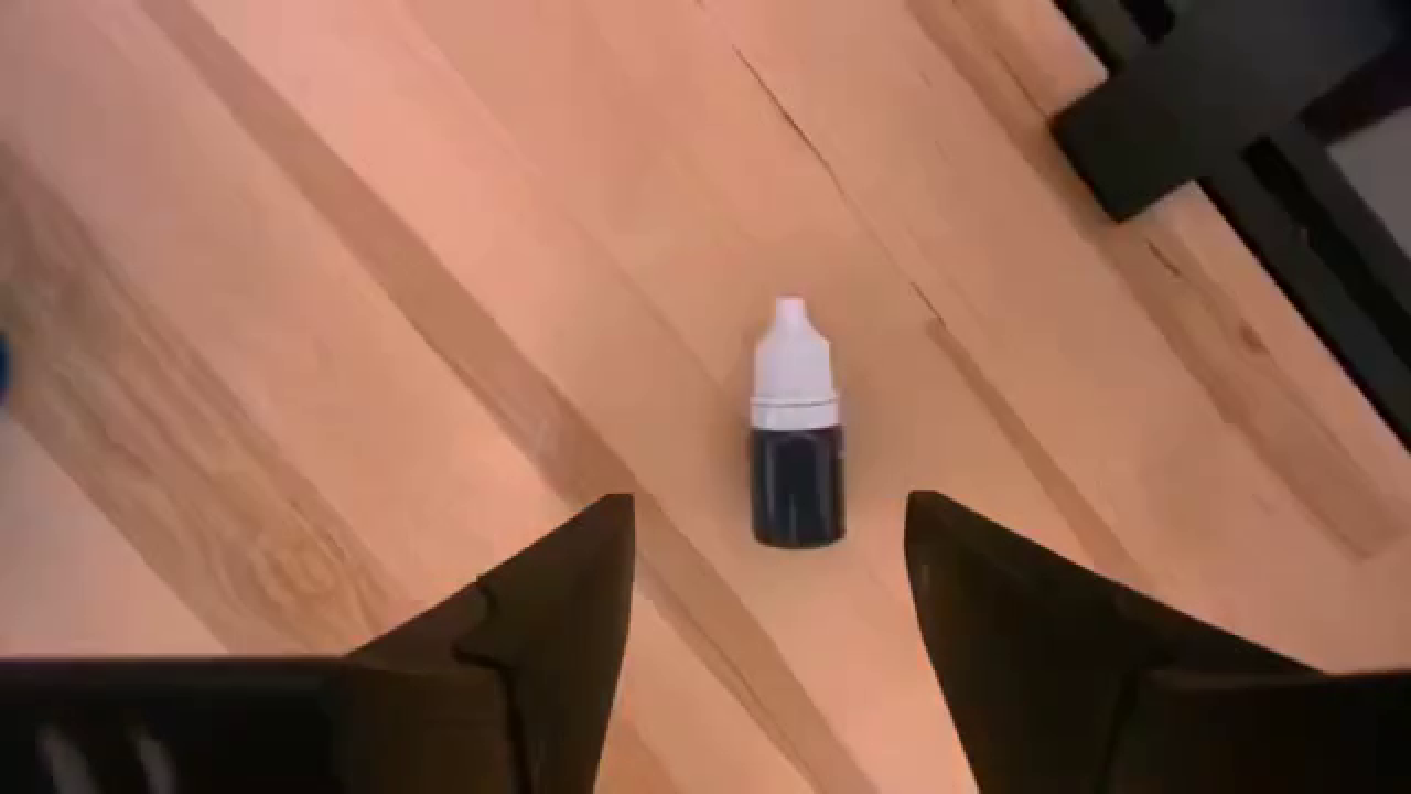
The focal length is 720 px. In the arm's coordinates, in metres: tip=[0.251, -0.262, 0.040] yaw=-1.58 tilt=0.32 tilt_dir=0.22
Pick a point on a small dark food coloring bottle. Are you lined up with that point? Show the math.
Small dark food coloring bottle: at (796, 433)
Spot straight below the gripper: (775, 495)
Offset right in the picture ≈ 0.004 m
Offset up in the picture ≈ 0.012 m
Picture right, in the arm's axes = (cos(yaw), sin(yaw)) = (cos(-1.58), sin(-1.58)) = (-0.009, -1.000)
Picture up, in the arm's axes = (-sin(yaw), cos(yaw)) = (1.000, -0.009)
Move = offset right × picture right + offset up × picture up = 0.004 × (-0.009, -1.000) + 0.012 × (1.000, -0.009) = (0.012, -0.004) m
Target = tip + move = (0.251, -0.262) + (0.012, -0.004) = (0.263, -0.266) m
Distance to move = √(0.012² + (-0.004)²) = 0.013 m
Lined up (within 0.02 m)? 0.013 < 0.02, so yes
